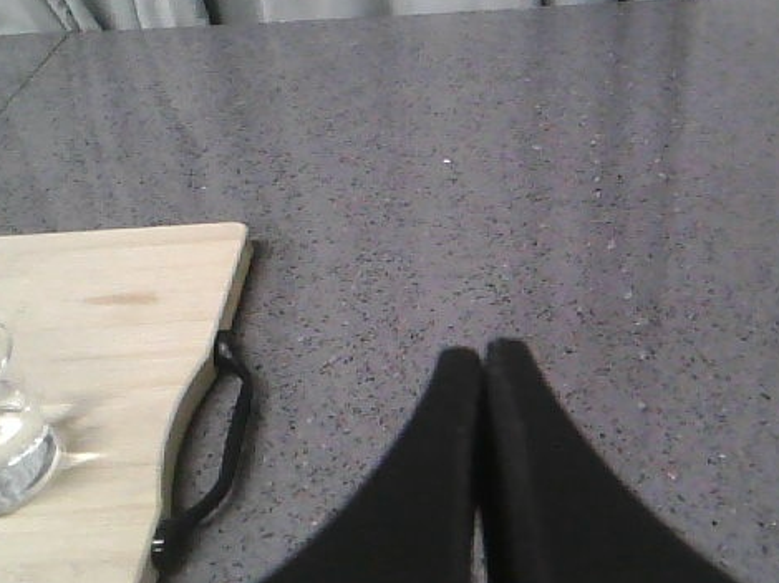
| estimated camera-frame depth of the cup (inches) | 12 |
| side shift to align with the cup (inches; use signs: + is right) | -7 |
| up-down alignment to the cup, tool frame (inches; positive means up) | -5 |
